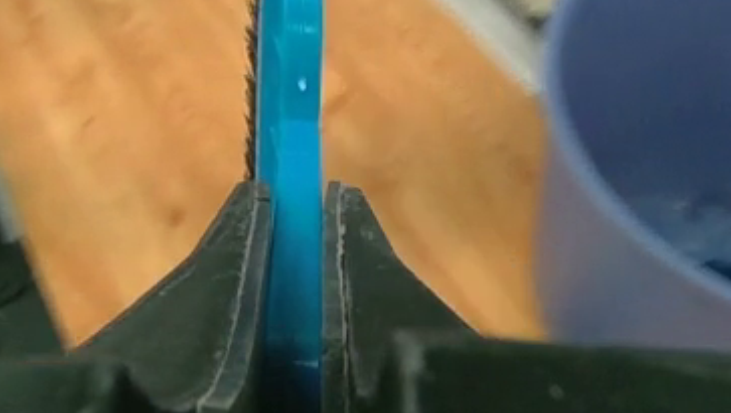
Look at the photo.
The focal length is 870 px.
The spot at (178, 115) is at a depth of 75 centimeters.
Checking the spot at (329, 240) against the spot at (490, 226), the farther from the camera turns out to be the spot at (490, 226).
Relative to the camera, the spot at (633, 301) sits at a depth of 46 centimeters.
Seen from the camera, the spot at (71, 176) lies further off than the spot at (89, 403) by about 69 centimeters.
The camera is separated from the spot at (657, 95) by 59 centimeters.
